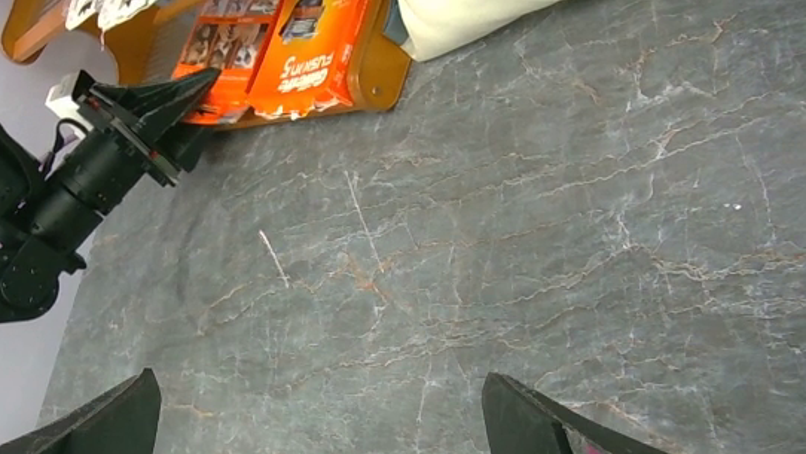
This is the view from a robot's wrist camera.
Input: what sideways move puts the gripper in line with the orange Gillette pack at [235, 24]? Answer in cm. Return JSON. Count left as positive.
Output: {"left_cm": 7.3}
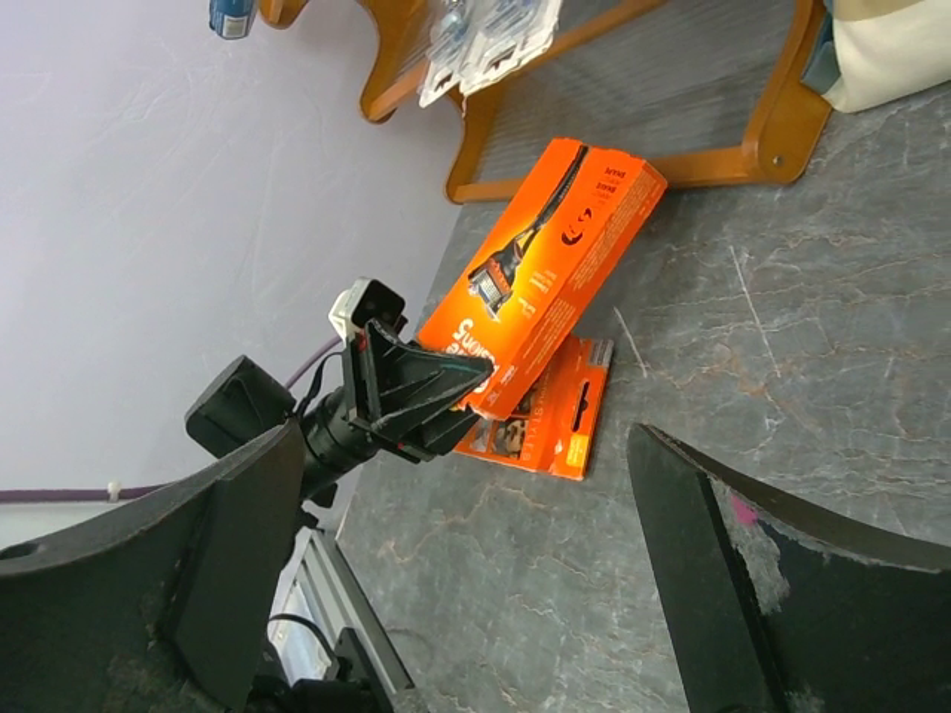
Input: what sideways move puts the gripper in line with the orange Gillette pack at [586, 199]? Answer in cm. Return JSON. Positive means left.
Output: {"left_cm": -7.2}
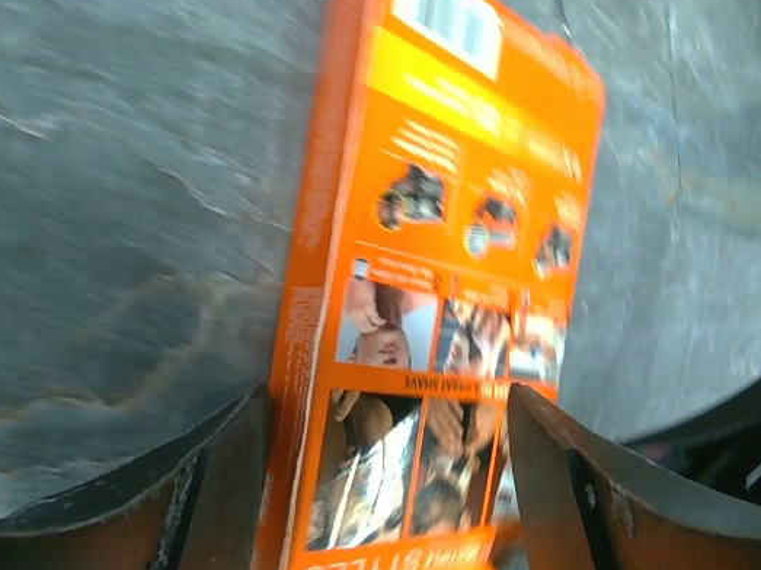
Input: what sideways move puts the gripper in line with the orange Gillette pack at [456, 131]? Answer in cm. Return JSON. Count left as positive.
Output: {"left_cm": -1.7}
